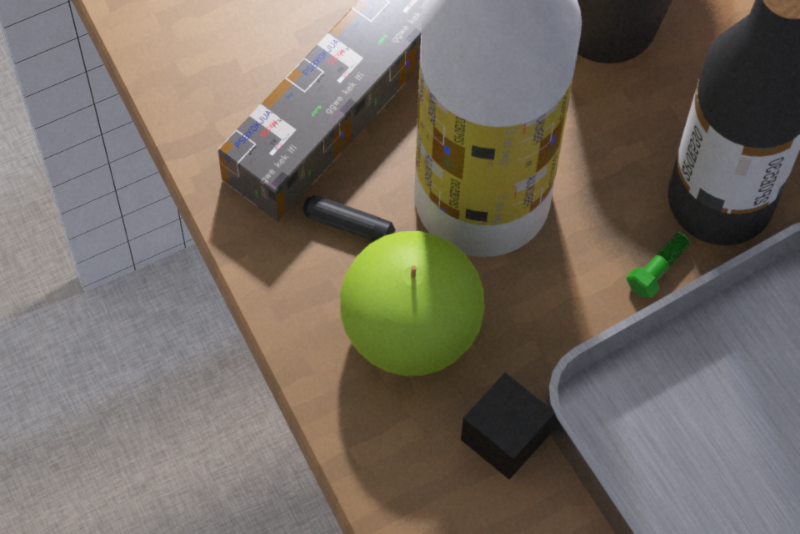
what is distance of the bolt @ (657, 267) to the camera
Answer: I'd say 113.2 cm.
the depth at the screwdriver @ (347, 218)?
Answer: The screwdriver @ (347, 218) sits about 114.0 cm away.
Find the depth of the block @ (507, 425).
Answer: 107.1 cm from the camera.
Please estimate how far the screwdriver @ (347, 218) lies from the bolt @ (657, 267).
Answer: Around 17.0 cm, point to point.
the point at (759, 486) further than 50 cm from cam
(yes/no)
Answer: Yes
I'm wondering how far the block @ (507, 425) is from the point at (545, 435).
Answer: They're about 3.3 cm apart.
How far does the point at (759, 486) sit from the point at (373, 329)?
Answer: About 21.8 cm.
